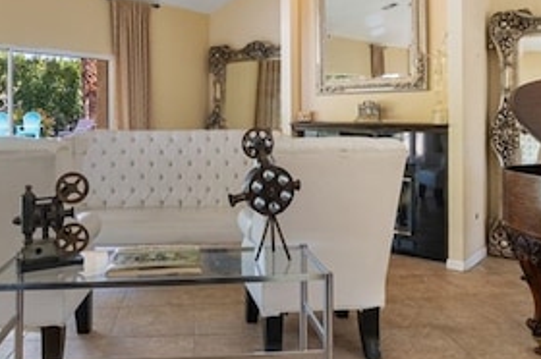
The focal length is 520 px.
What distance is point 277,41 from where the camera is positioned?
6563 mm

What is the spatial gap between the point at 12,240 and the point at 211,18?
5264 mm

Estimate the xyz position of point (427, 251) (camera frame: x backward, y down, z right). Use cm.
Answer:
(-471, 59, 134)

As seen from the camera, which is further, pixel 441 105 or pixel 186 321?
pixel 441 105

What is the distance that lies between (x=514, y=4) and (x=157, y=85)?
13.4 ft

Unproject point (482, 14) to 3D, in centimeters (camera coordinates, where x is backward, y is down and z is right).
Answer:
(-458, -148, 186)

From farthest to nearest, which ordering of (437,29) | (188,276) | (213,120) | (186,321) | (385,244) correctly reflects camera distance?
(213,120), (437,29), (186,321), (385,244), (188,276)

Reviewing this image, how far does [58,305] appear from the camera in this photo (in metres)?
2.42

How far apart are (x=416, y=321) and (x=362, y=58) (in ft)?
8.47

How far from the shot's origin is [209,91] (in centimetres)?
704

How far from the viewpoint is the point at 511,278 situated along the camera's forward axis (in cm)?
426

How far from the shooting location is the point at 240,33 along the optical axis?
22.5 feet

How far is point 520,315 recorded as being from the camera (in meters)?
3.50

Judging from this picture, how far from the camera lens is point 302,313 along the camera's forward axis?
7.77 feet

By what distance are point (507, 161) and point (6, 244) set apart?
405 cm

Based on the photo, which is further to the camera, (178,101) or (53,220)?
(178,101)

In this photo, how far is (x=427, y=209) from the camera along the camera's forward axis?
4680mm

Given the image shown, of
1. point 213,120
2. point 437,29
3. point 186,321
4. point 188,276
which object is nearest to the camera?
point 188,276

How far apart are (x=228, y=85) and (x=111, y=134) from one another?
2668 millimetres

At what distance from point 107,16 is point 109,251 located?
4.35 meters

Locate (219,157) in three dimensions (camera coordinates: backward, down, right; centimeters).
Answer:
(-463, -22, -47)

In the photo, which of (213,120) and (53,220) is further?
(213,120)

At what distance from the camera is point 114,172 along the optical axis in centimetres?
451
